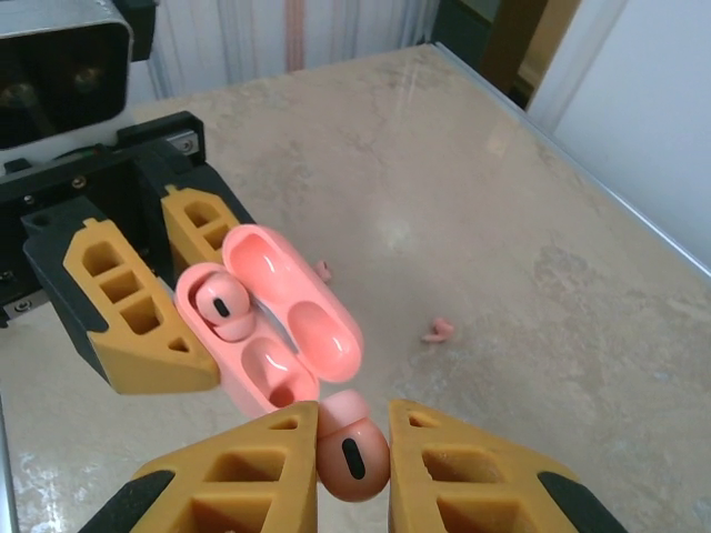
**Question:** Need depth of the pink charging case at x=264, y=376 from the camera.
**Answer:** Roughly 14.0cm.

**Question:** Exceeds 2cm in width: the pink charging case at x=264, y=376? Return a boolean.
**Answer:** True

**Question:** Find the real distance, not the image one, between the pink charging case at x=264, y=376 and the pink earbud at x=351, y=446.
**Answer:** About 6.2cm apart.

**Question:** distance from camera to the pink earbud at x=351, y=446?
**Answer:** Maybe 8.4cm.

